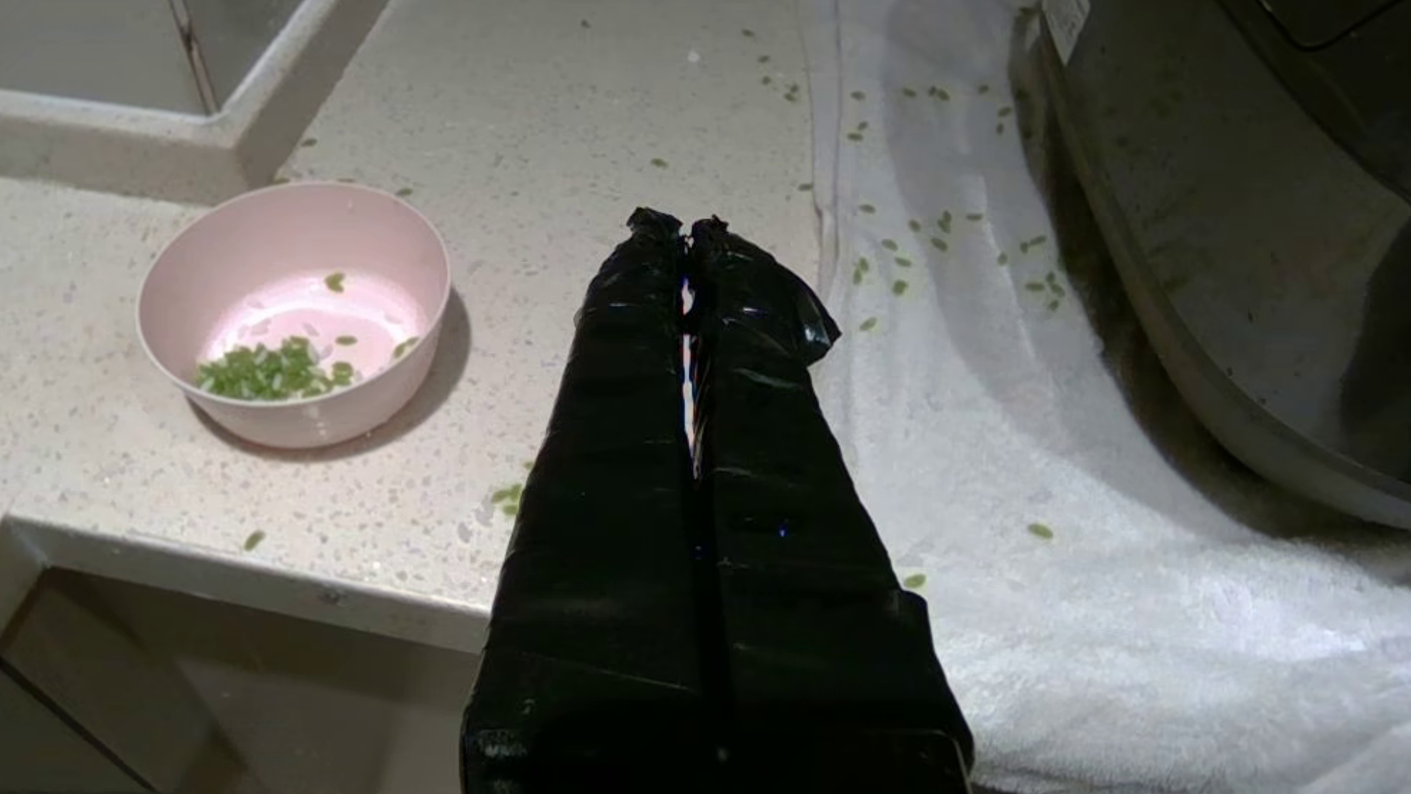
How long would a straight line from the towel at x=1217, y=645 to the bowl at x=315, y=259 be? In mm, please. Return JSON.

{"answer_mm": 375}

i need the depth for the bowl
In mm, please. Return JSON.

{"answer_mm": 414}

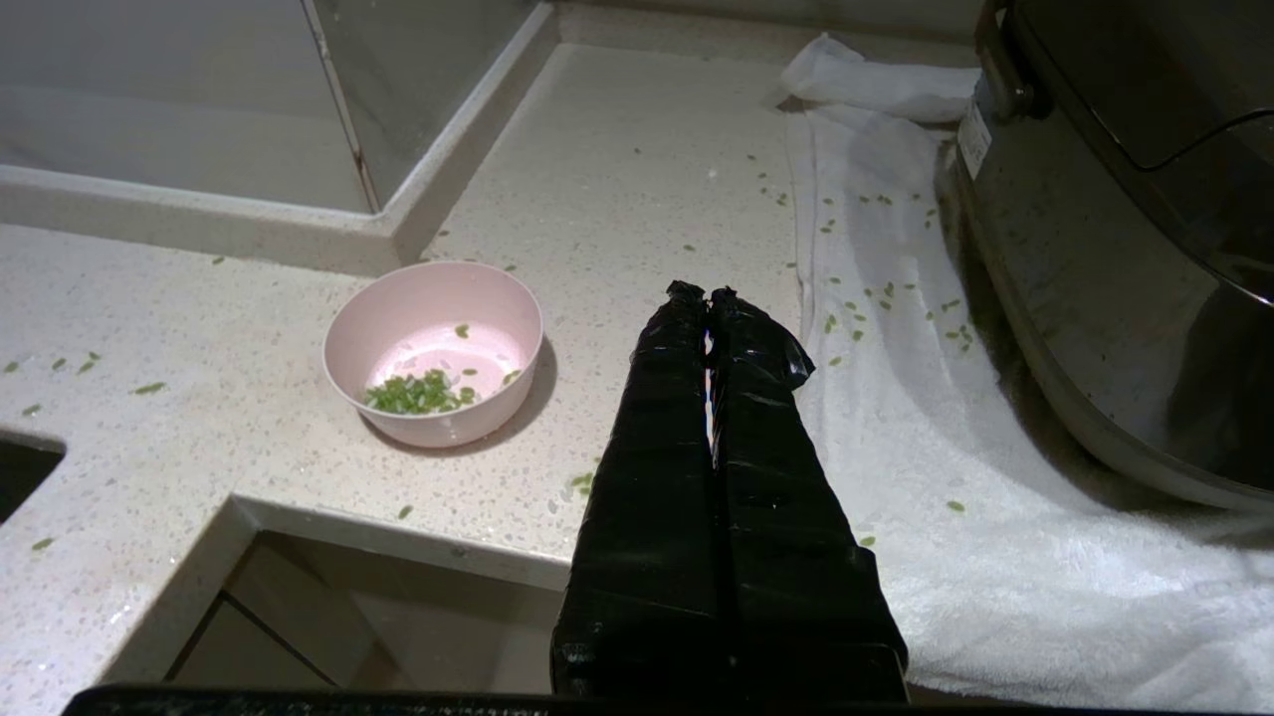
How long would a straight line from the towel at x=1081, y=588 to the bowl at x=444, y=316 be? In mm, please. Return JSON.

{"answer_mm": 378}

i need the depth for the bowl
In mm, please. Return JSON.

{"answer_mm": 412}

